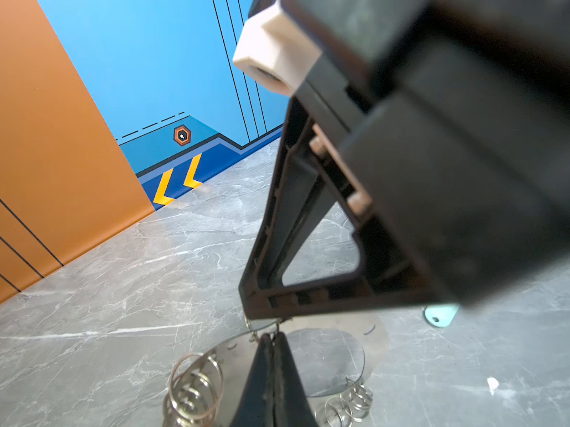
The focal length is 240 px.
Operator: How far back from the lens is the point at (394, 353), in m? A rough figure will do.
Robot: Estimated at 0.24 m.
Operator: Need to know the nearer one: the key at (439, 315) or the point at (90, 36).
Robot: Should be the key at (439, 315).
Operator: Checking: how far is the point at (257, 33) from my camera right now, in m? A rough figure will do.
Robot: 0.10 m, roughly.
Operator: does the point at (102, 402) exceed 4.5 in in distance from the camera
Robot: Yes.
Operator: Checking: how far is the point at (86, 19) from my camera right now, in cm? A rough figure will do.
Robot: Maybe 40 cm.
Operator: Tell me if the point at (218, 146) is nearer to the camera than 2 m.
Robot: Yes.
